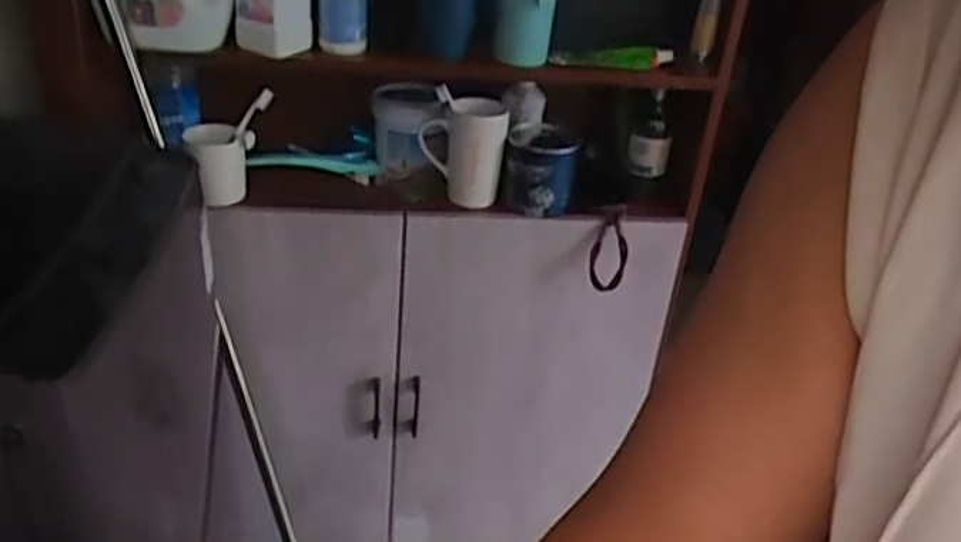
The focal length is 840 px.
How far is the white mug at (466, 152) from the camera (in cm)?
126.6
